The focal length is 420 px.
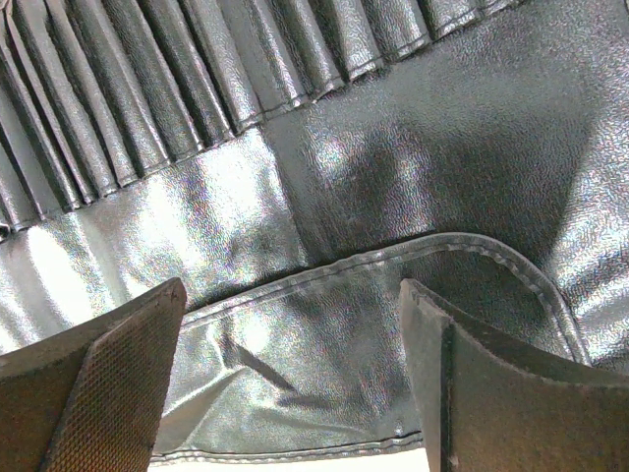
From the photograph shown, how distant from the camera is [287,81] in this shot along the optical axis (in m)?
0.144

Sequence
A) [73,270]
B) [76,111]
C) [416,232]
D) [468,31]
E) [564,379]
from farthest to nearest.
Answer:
[73,270] → [76,111] → [416,232] → [468,31] → [564,379]

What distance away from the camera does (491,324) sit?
14.4cm

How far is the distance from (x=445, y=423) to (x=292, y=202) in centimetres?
8.9

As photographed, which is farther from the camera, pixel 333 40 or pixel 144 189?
pixel 144 189

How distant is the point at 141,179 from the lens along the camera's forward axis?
6.77 inches

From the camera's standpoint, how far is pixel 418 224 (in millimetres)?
144

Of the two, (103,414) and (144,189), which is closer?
(103,414)

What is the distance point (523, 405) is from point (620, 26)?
0.351 ft

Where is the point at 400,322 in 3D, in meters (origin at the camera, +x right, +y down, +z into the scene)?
(0.029, 0.029, 0.145)

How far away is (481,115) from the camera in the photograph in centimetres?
12.8

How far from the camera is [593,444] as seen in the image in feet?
0.173

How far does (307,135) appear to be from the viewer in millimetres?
147

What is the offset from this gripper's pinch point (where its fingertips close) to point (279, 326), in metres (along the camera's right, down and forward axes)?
(-0.006, 0.018, 0.023)

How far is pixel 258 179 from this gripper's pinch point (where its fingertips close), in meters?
0.043

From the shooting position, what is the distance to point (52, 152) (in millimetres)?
186

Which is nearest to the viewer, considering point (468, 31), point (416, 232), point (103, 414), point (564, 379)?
point (564, 379)

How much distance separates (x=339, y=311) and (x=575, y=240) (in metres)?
0.082

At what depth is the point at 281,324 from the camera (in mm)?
171

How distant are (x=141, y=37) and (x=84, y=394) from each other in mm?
133

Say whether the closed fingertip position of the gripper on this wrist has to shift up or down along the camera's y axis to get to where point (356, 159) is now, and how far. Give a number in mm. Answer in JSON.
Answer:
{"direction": "up", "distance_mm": 45}

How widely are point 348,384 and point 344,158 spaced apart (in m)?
0.090

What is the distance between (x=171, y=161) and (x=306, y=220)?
0.195 ft

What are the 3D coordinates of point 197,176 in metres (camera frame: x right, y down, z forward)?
(-0.046, -0.023, 0.166)

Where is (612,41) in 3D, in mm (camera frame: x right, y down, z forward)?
(80, -52, 113)

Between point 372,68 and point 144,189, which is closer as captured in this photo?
point 372,68

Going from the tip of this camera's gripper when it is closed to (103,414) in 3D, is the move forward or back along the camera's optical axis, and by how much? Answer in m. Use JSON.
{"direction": "back", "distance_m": 0.062}
